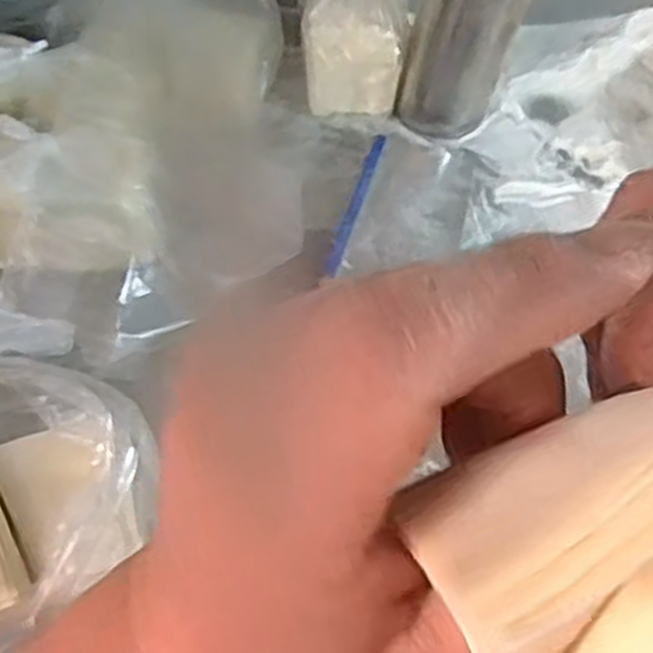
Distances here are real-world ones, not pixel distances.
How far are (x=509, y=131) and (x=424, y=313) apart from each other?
821mm

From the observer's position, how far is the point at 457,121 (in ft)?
2.920

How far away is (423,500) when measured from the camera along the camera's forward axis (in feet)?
0.514

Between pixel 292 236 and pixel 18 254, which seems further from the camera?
pixel 292 236

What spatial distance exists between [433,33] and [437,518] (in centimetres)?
73.7

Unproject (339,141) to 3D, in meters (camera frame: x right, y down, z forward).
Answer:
(0.010, -0.171, 0.857)

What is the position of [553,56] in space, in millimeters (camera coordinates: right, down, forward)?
(229, -273, 973)

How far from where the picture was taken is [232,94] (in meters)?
0.828

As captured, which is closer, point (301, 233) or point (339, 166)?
point (301, 233)

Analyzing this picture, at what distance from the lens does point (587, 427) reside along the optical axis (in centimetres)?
13.9

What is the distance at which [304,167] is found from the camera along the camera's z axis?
32.62 inches

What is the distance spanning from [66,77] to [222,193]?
0.159 metres

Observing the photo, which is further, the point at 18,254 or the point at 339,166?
the point at 339,166

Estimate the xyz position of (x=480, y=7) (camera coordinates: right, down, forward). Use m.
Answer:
(0.127, -0.266, 0.795)

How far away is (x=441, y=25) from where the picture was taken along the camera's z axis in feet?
2.684

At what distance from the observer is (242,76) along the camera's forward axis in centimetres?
83.2

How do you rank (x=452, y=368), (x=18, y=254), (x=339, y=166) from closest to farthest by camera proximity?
(x=452, y=368), (x=18, y=254), (x=339, y=166)

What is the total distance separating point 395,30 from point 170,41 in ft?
0.659

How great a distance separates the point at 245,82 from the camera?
833mm

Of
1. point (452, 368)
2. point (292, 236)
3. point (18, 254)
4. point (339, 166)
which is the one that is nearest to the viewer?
point (452, 368)

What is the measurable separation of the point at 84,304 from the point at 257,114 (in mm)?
263

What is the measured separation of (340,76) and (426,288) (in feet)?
2.451

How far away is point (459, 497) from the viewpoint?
0.150 meters
